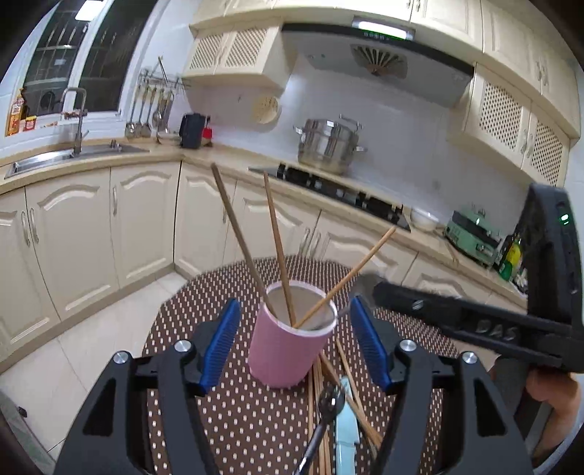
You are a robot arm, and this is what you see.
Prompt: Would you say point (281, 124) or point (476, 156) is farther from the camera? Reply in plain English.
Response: Farther: point (281, 124)

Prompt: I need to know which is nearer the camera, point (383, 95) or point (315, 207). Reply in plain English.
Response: point (315, 207)

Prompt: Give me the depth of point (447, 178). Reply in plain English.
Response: 40.9 inches, roughly.

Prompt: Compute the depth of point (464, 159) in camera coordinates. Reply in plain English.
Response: Somewhere near 37.5 inches.

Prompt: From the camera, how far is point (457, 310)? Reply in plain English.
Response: Depth: 4.0 inches.

